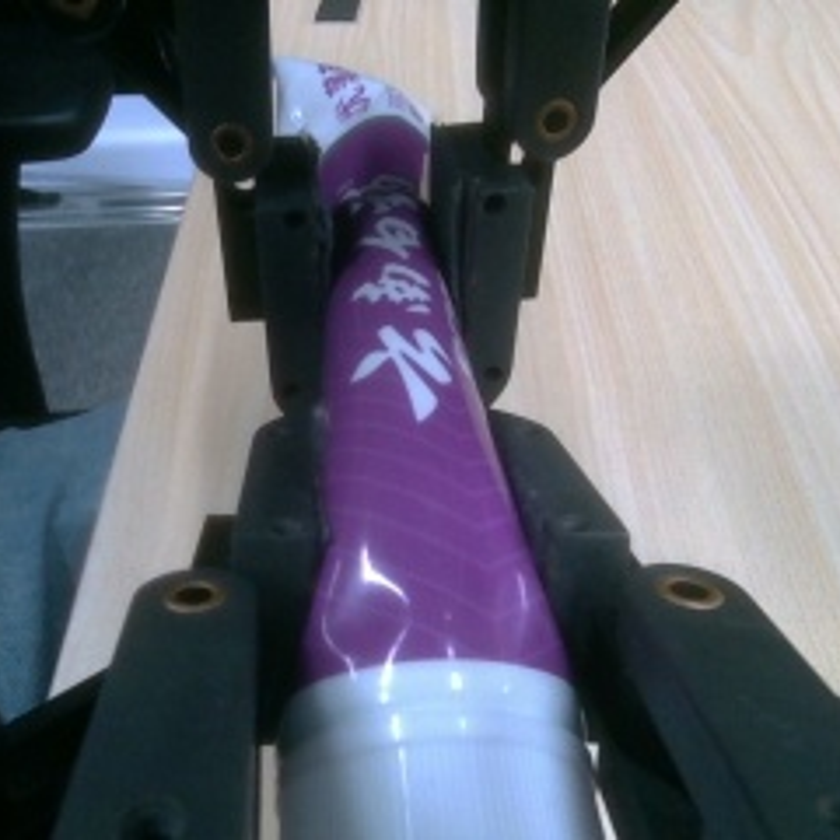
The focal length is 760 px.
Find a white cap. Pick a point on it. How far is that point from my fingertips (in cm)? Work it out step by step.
Where the fingertips would meet: at (384, 464), depth ≈ 11.2 cm
White cap: at (432, 747), depth ≈ 6.0 cm
Ahead = object depth - fingertip depth = 6.0 - 11.2 = -5.2 cm
Right of the fingertips ≈ 0.0 cm
Down from the fingertips ≈ 1.9 cm
Distance = √(ahead² + right² + down²) = √((-5.2)² + 0.0² + 1.9²) = 5.5 cm
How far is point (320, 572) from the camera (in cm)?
7.1
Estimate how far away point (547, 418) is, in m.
0.221
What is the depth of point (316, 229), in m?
0.086
